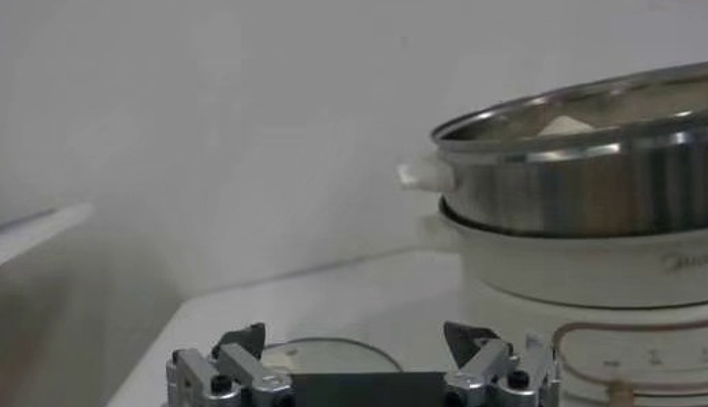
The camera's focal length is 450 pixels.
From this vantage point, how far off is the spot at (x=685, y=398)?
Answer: 31 cm
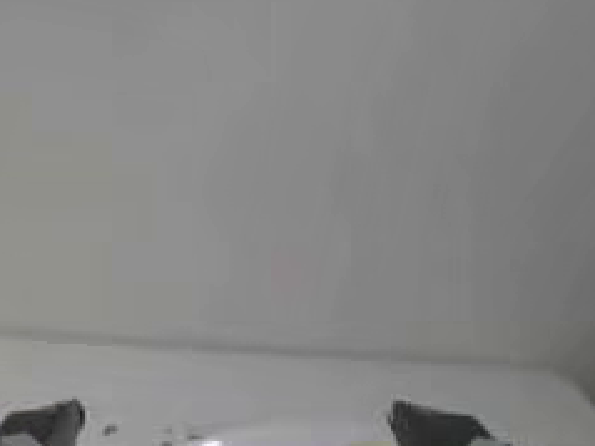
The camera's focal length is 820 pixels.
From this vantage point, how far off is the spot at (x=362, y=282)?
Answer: 64 cm
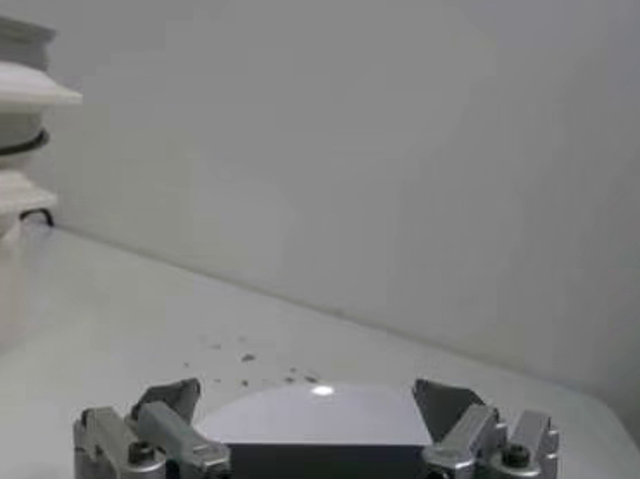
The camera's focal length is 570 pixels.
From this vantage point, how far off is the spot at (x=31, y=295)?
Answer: 48 cm
